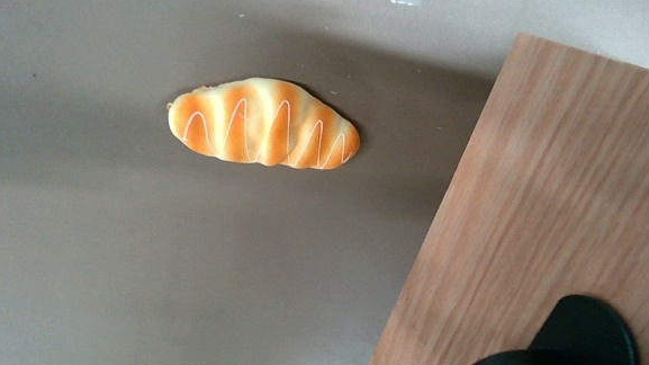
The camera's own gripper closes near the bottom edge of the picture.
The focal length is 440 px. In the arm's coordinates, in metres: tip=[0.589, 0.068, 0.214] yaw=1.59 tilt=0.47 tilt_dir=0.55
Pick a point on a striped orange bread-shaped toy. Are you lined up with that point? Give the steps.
Striped orange bread-shaped toy: pixel (266, 122)
Going straight down, the gripper lands at: (279, 157)
Gap right in the picture ≈ -0.006 m
Gap up in the picture ≈ 0.027 m
Picture right, in the arm's axes = (cos(yaw), sin(yaw)) = (cos(1.59), sin(1.59)) = (-0.019, 1.000)
Picture up, in the arm's axes = (-sin(yaw), cos(yaw)) = (-1.000, -0.019)
Move = gap right × picture right + gap up × picture up = -0.006 × (-0.019, 1.000) + 0.027 × (-1.000, -0.019) = (-0.027, -0.007) m
New position = tip + move = (0.589, 0.068) + (-0.027, -0.007) = (0.562, 0.061) m
Distance to move = √((-0.027)² + (-0.007)²) = 0.028 m
Lined up (within 0.02 m)? 0.028 ≥ 0.02, so no
